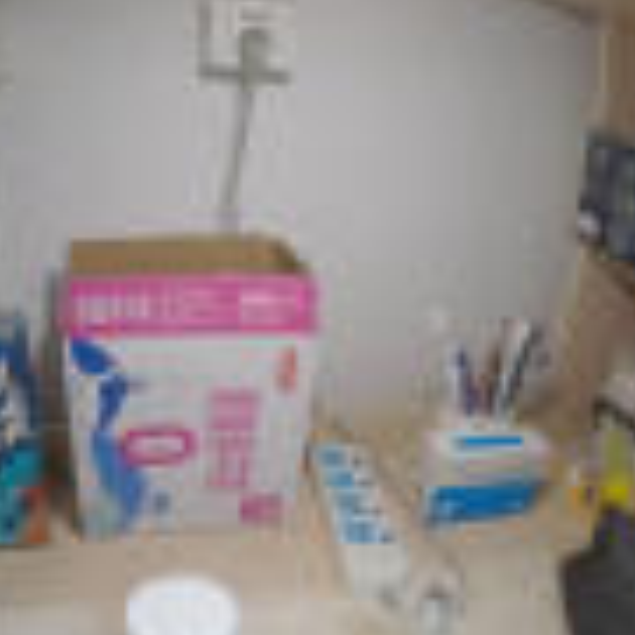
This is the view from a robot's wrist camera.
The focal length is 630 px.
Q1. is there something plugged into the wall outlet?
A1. yes, a plug with a cable hanging down is in the wall outlet.

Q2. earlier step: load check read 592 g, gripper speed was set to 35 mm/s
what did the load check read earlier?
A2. 592 g

Q3. Tell me the distance from the camera to the spot @ (490, 462).
A3. 638mm

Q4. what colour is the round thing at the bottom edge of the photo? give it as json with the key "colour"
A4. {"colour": "white"}

Q5. Between the white power strip @ (370, 525) and the spot @ (631, 617), which is further from where the shot was taken?
A5. The white power strip

Q6. Say the depth of the surface at (377, 243).
A6. 731mm

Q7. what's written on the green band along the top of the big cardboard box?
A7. the band along the top of that box is pink, not green, and its writing is too blurry to read.

Q8. Give me the range from the camera to the surface at (589, 433).
A8. 853mm

